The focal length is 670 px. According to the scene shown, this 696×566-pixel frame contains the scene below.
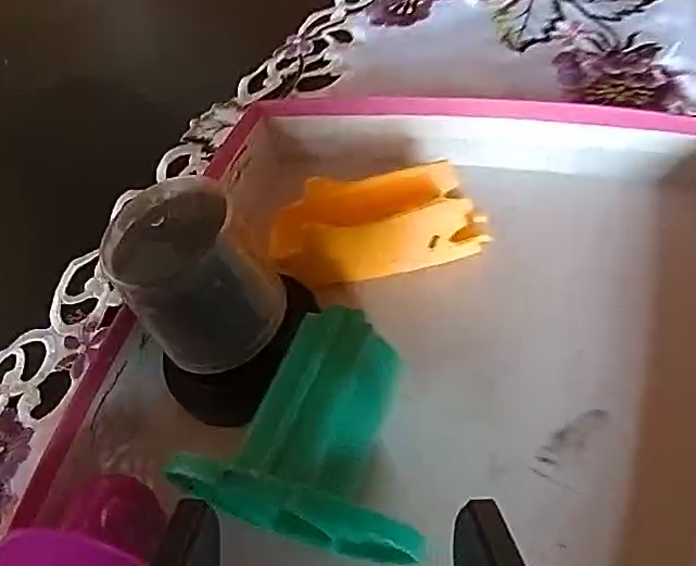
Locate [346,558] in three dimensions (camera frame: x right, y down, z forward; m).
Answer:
(0.000, 0.076, 0.174)

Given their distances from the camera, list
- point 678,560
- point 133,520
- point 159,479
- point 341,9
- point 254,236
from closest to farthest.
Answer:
point 678,560
point 133,520
point 159,479
point 254,236
point 341,9

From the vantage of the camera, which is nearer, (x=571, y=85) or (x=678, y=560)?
(x=678, y=560)

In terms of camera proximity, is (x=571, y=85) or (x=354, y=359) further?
(x=571, y=85)

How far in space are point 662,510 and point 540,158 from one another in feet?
0.441

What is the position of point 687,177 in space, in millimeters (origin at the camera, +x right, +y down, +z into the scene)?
(121, -39, 215)

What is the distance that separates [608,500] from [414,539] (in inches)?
2.17

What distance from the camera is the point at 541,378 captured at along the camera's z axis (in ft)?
0.634

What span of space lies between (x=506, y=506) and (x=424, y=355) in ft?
0.184

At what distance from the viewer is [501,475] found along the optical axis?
178mm

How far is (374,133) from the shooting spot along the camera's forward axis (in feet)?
0.855

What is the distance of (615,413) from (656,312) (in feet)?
0.126

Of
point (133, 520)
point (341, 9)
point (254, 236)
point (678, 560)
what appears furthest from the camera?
point (341, 9)

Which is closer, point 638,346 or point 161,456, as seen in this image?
point 638,346

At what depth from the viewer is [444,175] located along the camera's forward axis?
221mm

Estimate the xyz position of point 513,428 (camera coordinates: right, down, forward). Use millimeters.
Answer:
(48, 42, 186)

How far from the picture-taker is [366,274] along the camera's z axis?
0.737 feet

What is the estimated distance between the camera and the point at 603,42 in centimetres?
29.0

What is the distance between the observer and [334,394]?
174mm

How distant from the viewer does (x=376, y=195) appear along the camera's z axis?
222 mm

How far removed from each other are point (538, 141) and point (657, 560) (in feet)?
0.492

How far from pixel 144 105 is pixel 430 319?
0.791 ft

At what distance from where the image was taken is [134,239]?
184mm
